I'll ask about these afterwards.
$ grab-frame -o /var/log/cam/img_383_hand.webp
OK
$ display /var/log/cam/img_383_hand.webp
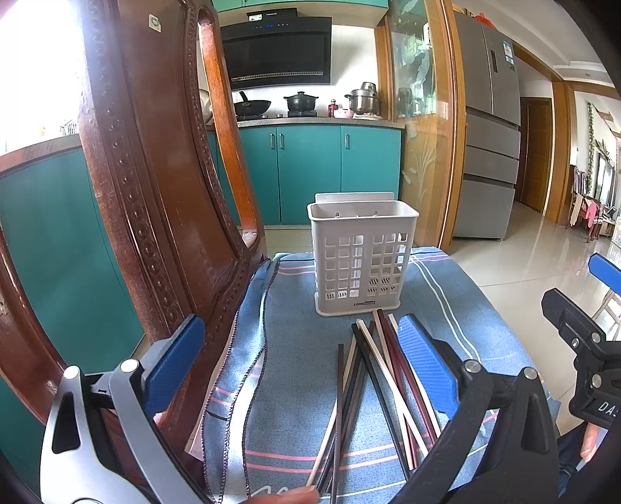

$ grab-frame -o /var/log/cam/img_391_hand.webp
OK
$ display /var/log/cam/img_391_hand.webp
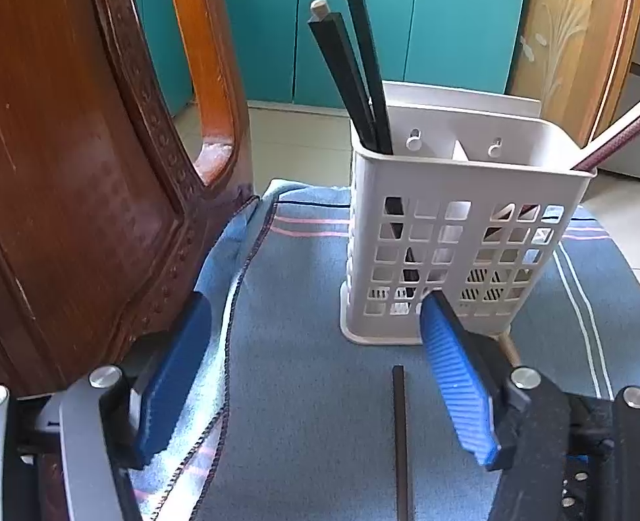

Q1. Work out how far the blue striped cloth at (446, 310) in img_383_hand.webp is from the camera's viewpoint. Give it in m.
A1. 0.31

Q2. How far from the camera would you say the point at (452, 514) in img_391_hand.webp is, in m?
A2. 0.19

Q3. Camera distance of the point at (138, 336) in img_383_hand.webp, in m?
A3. 0.70

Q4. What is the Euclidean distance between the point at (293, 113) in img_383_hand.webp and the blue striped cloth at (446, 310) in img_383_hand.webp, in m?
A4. 1.64

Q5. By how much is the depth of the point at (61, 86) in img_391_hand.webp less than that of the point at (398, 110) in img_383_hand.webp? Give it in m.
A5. 1.31

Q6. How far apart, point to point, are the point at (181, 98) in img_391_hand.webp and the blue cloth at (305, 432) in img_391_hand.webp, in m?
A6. 1.43

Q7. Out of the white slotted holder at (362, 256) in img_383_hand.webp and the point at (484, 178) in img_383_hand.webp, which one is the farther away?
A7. point at (484, 178) in img_383_hand.webp

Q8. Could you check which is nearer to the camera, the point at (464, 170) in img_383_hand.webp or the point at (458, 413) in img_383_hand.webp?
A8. point at (458, 413) in img_383_hand.webp

